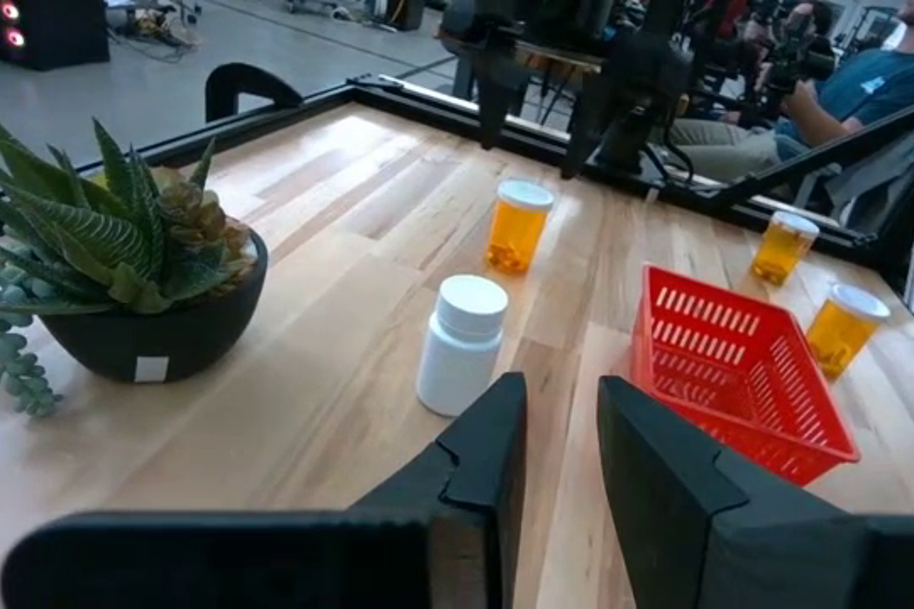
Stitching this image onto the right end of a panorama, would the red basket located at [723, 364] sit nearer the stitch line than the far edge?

no

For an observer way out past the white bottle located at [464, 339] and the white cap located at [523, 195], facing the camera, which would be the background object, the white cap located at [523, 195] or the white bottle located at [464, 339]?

the white bottle

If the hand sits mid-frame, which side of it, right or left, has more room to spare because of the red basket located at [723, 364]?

left

